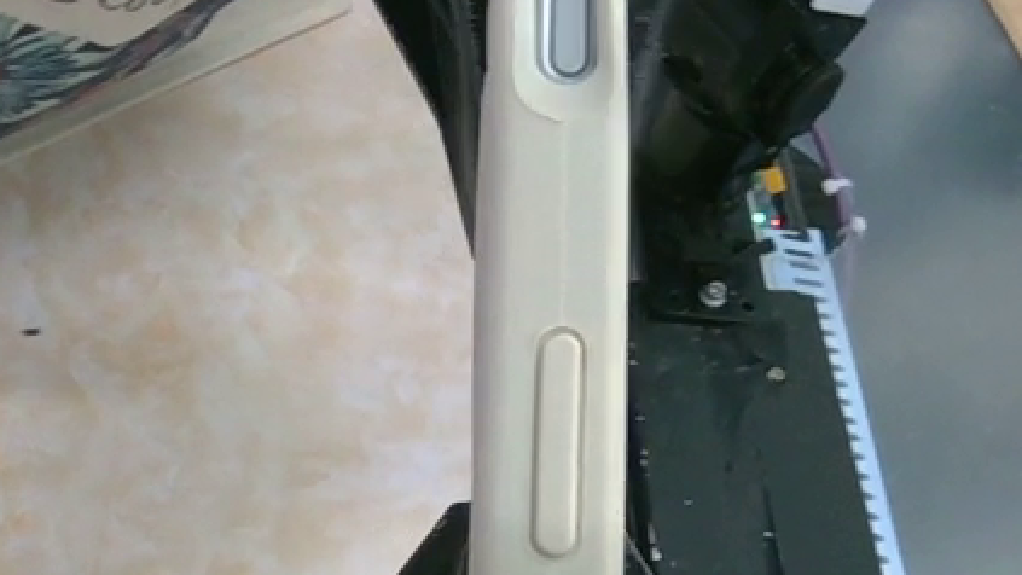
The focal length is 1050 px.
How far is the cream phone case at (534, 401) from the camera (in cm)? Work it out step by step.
Physical span ≈ 1.2 cm
Edge pixels: (475, 400), (625, 404)
Apparent span = √((625 - 475)² + (404 - 400)²) = 150 px
Distance from the camera = focal length · physical span / apparent span = 1050 · 1.2 / 150 = 8.4 cm
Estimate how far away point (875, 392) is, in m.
0.55
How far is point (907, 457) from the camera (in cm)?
53.5
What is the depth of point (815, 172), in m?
0.62
